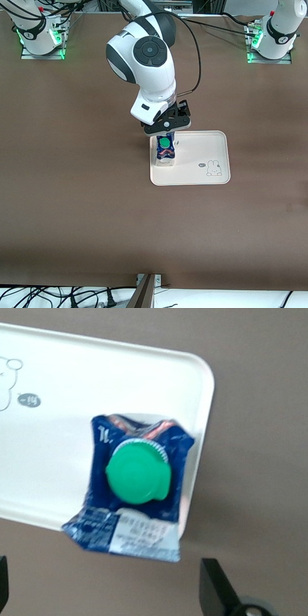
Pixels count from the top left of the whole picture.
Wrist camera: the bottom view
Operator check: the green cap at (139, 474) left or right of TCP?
Right
